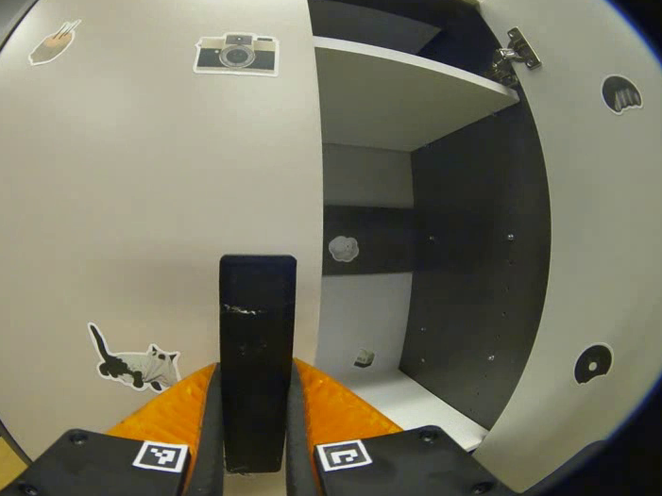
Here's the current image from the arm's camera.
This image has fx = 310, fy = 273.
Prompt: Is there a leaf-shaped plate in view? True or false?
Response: false

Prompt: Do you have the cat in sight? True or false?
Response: true

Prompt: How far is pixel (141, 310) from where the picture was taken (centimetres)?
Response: 13.5

